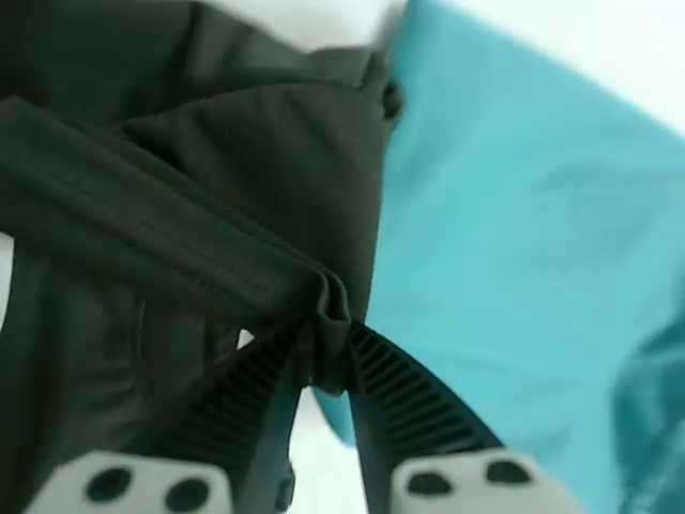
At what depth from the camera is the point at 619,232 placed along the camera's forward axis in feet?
0.530

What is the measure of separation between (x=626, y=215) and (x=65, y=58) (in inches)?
7.20

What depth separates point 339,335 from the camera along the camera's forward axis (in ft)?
0.412

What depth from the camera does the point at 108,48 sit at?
14.5cm

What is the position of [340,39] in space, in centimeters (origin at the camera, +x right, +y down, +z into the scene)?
(-0.4, -7.1, 15.8)

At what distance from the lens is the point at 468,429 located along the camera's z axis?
0.287ft

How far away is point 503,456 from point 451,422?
13 millimetres

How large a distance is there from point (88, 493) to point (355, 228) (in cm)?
8.7

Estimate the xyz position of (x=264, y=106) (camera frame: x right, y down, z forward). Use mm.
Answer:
(-24, -42, 134)

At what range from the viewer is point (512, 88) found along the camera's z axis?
153 mm

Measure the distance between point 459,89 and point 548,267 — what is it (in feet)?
0.213

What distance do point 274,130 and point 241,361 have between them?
65mm

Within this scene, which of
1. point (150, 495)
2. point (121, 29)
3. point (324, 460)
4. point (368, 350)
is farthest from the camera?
point (324, 460)

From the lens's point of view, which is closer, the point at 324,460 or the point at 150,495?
the point at 150,495

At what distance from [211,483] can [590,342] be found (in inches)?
5.56

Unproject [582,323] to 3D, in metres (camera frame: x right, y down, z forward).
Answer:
(0.079, 0.023, 0.166)

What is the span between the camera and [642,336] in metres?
0.167

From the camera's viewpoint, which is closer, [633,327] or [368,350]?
[368,350]

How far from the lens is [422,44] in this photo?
0.148 meters

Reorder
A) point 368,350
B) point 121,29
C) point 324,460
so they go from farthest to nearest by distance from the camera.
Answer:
point 324,460 > point 121,29 > point 368,350

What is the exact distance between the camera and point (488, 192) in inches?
6.11

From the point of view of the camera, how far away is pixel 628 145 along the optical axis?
6.26 inches

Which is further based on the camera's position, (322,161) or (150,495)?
(322,161)
